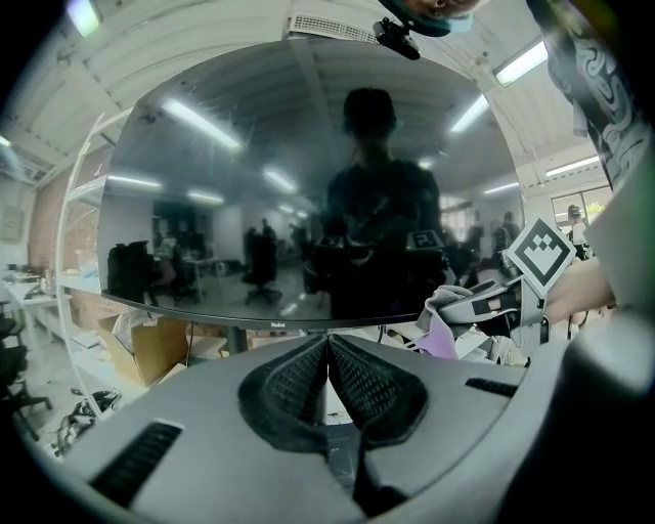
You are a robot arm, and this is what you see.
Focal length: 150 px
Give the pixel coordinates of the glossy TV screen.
column 308, row 174
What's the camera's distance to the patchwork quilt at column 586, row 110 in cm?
I don't see the patchwork quilt anywhere in the frame.
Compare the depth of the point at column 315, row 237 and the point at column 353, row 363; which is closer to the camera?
The point at column 353, row 363.
